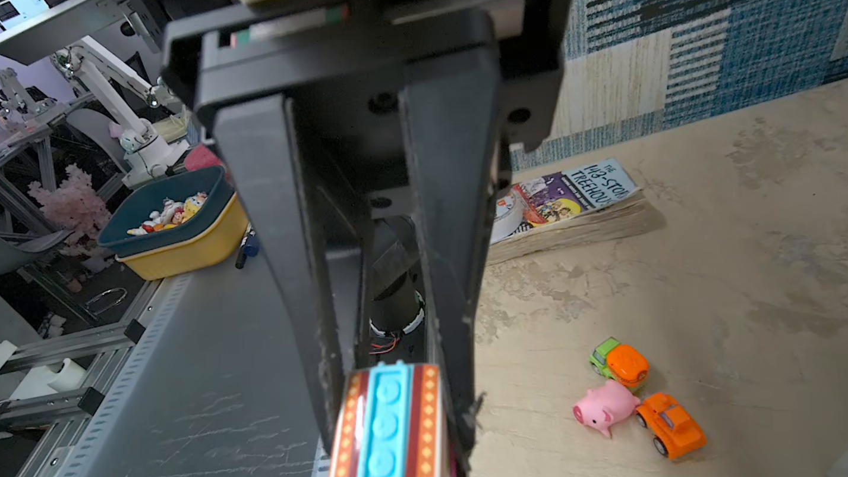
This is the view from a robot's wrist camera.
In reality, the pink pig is 4.3 cm wide.
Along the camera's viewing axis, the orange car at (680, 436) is 29.6 cm out.
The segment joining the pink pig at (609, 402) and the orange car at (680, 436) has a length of 5.0 cm.
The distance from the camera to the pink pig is 32.3 cm.
